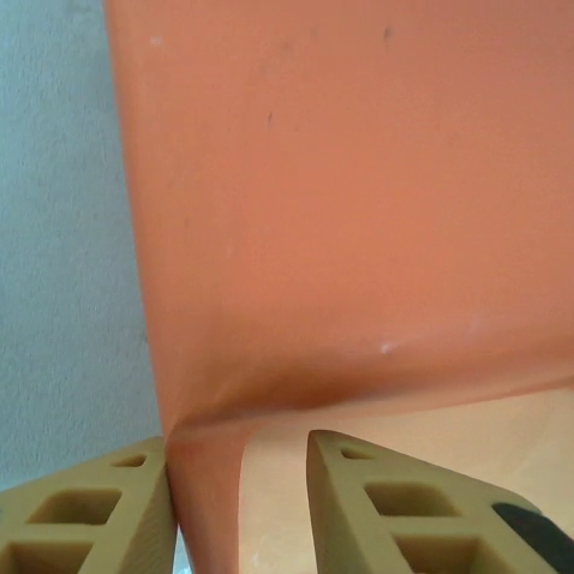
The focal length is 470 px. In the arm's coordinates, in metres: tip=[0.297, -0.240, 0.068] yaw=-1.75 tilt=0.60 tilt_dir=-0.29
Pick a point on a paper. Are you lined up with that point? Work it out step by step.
Paper: at (362, 214)
Where the gripper would land if lowered vertically: (231, 427)
Offset right in the image ≈ 0.037 m
Offset up in the image ≈ 0.060 m
Image right, in the arm's axes = (cos(yaw), sin(yaw)) = (cos(-1.75), sin(-1.75)) = (-0.178, -0.984)
Image up, in the arm's axes = (-sin(yaw), cos(yaw)) = (0.984, -0.178)
Move = offset right · image right + offset up · image up = 0.037 · (-0.178, -0.984) + 0.060 · (0.984, -0.178) = (0.052, -0.047) m
New position = tip + move = (0.297, -0.240) + (0.052, -0.047) = (0.349, -0.287) m
Length of the move = √(0.052² + (-0.047)²) = 0.070 m
Lined up (within 0.02 m)? 0.070 ≥ 0.02, so no
